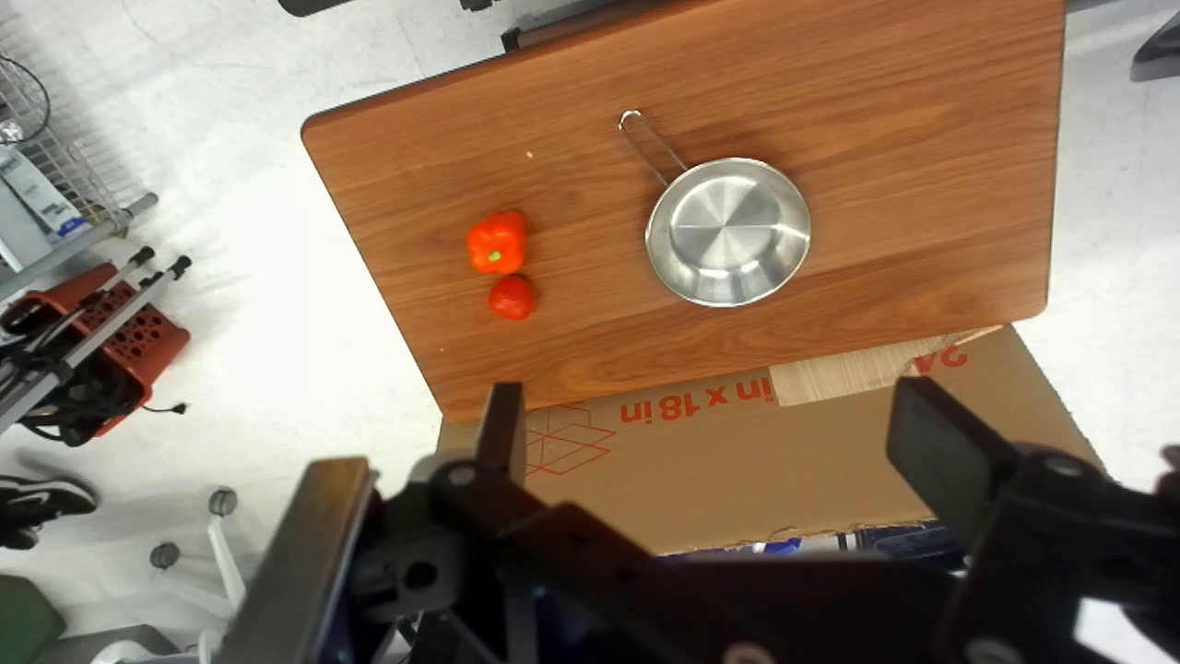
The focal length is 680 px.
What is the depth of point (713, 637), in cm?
7.1
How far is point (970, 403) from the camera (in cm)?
60.9
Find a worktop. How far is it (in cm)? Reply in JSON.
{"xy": [877, 138], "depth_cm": 54.0}
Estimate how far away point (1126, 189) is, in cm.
131.5
